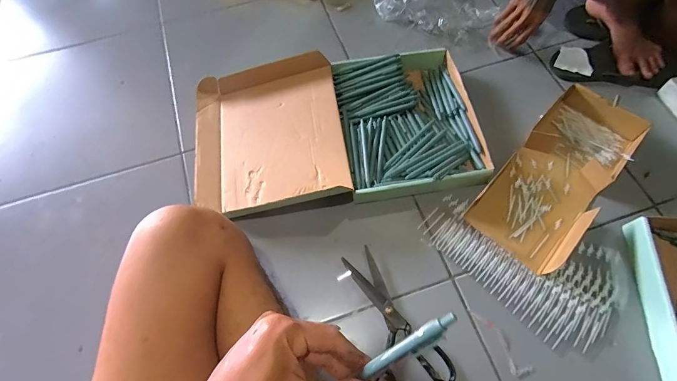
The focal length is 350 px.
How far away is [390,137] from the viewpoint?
0.683m

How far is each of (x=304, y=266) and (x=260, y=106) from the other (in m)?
0.339

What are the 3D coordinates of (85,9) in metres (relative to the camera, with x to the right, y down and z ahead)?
(-0.794, -0.568, 1.109)

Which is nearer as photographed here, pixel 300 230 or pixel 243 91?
pixel 300 230

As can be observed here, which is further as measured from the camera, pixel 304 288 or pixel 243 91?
pixel 243 91

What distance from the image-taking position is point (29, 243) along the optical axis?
2.101ft

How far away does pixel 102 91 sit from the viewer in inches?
31.01

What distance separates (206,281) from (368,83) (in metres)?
0.494

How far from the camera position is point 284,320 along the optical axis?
254 millimetres

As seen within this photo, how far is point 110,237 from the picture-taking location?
64.7cm

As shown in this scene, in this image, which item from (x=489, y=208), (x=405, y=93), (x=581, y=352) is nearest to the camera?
(x=581, y=352)

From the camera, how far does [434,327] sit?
0.777 feet

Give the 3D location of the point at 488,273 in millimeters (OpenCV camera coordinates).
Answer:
(253, 139, 594)

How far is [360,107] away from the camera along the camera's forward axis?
2.312 feet

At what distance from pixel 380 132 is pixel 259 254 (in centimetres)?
31.8

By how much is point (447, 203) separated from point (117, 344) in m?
0.533

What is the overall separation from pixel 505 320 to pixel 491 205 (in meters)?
0.196

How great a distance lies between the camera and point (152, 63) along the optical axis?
2.790ft

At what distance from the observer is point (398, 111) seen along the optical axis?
2.301 feet

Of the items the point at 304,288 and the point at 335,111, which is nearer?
the point at 304,288

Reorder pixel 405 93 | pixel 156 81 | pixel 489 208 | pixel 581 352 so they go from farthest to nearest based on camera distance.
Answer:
1. pixel 156 81
2. pixel 405 93
3. pixel 489 208
4. pixel 581 352

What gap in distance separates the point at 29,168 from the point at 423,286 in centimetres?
81.4

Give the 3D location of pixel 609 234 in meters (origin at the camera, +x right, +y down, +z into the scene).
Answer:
(0.488, 0.079, 0.637)
